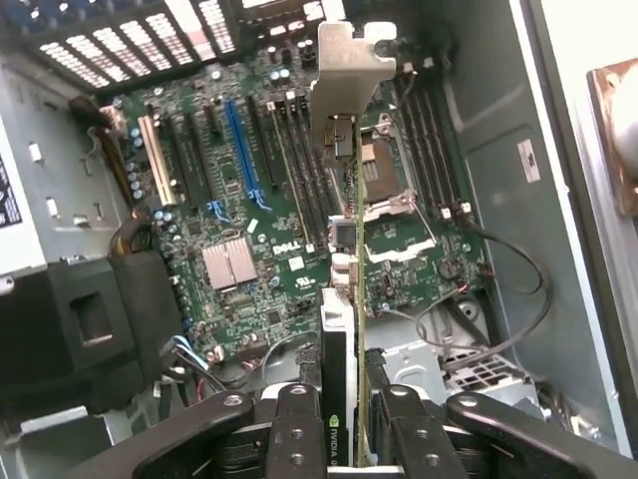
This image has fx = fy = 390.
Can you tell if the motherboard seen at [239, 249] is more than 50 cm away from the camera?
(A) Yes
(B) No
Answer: (B)
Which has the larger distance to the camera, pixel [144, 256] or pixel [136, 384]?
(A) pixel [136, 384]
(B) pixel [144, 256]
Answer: (B)
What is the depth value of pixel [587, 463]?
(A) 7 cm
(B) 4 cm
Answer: (A)
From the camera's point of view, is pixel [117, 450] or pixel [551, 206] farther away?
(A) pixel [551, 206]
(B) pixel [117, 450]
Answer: (A)
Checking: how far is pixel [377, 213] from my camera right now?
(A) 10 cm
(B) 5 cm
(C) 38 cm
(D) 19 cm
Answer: (C)
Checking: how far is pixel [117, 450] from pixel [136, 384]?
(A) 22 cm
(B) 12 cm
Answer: (A)
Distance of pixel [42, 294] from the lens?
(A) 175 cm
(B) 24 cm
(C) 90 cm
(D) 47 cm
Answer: (B)
